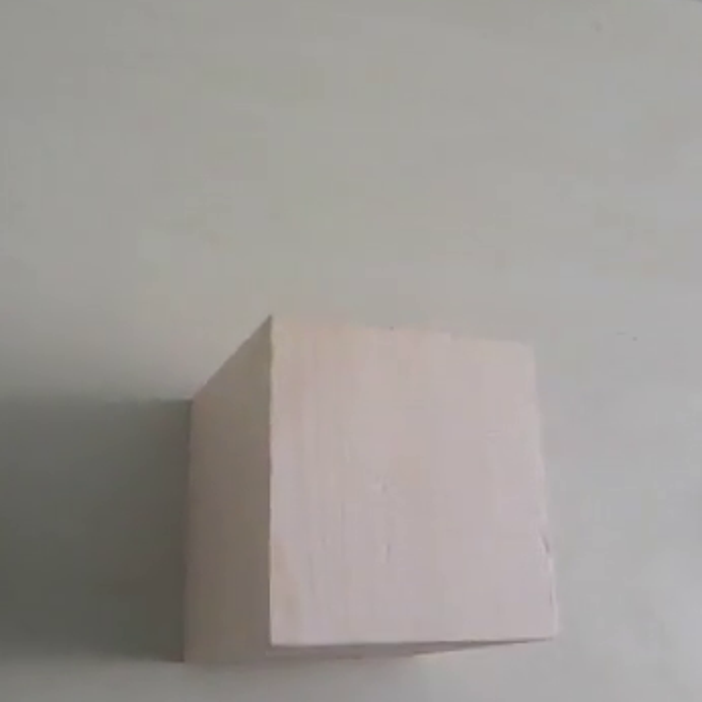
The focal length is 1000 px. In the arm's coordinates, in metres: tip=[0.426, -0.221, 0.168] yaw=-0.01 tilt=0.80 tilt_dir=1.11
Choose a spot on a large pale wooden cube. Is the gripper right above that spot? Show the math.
Large pale wooden cube: pixel (368, 471)
Spot straight below the gripper: (87, 635)
Gap right in the picture ≈ 0.051 m
Gap up in the picture ≈ 0.038 m
Picture right, in the arm's axes = (cos(yaw), sin(yaw)) = (cos(-0.01), sin(-0.01)) = (1.000, -0.010)
Picture up, in the arm's axes = (-sin(yaw), cos(yaw)) = (0.010, 1.000)
Move = gap right * picture right + gap up * picture up = 0.051 * (1.000, -0.010) + 0.038 * (0.010, 1.000) = (0.051, 0.037) m
Target = tip + move = (0.426, -0.221) + (0.051, 0.037) = (0.477, -0.184) m
Length of the move = sqrt(0.051^2 + 0.037^2) = 0.063 m
Lined up (within 0.02 m)? 0.063 >= 0.02, so no
